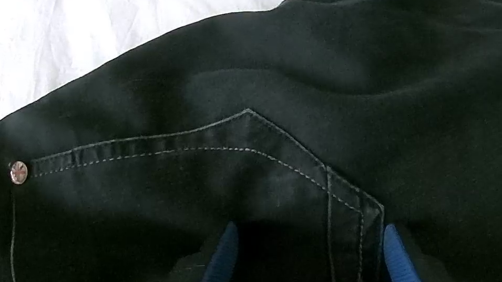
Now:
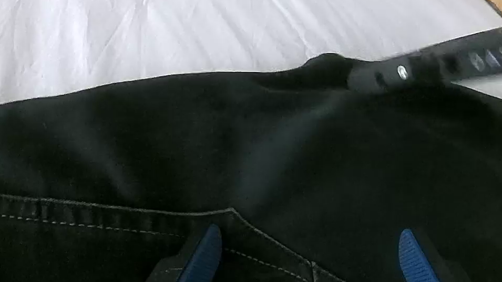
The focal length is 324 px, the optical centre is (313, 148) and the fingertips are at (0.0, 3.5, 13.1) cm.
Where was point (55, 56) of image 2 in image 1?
[89, 52]
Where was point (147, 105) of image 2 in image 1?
[160, 55]
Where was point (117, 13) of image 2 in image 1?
[134, 5]
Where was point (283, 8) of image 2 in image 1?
out of view
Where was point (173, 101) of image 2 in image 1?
[182, 45]
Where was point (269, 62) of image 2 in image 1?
[273, 0]
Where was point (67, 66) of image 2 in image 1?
[100, 56]
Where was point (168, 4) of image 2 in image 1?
out of view
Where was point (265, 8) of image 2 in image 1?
out of view
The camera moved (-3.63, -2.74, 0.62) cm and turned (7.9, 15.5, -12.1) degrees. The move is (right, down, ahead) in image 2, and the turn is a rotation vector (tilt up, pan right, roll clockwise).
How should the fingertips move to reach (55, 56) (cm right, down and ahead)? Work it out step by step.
Same point in image 1: (89, 52)
Lens distortion: too large to triangulate
Estimated depth ≈ 13.6 cm
Right of the camera ≈ -14.8 cm
Down from the camera ≈ -5.3 cm
Offset = (right, down, depth) − fingertips = (-14.8, -5.3, 13.6) − (0.0, 3.5, 13.1) = (-14.8, -8.8, 0.5) cm
Would closing now pinch that exact spot? no
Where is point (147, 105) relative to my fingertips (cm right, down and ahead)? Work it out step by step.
Same point in image 1: (160, 55)
Lens distortion: large, but it mostly cancels out here
With the camera's turn undone = (160, 55) rotated by (-7.9, -15.5, 12.1) degrees = (67, 46)
Parallax in x = 67 − 147 = -80 px
Pixels from centre = 67 − 313 = -246 px
Depth = (focal length × move right − pixels from centre × move ahead) ÷ parallax = (324 × (-3.63) − (-246) × 0.62) ÷ (-80) = (-1176.12 − (-152.52)) ÷ (-80) = -1023.6 ÷ (-80) = 12.8 cm
Right of the camera ≈ -7.2 cm
Down from the camera ≈ -1.9 cm
Offset = (right, down, depth) − fingertips = (-7.2, -1.9, 12.8) − (0.0, 3.5, 13.1) = (-7.2, -5.4, -0.3) cm
Would closing now pinch that exact spot? no
